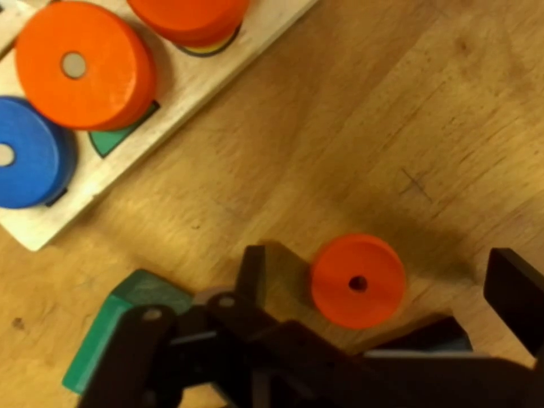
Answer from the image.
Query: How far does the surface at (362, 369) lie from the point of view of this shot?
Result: 0.079 m
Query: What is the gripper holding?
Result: nothing
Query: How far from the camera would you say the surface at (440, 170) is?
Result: 0.149 m
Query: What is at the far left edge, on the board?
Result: a blue round block
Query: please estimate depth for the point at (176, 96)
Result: 0.139 m
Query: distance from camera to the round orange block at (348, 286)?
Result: 0.147 m
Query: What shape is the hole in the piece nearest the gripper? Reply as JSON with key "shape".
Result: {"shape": "round"}
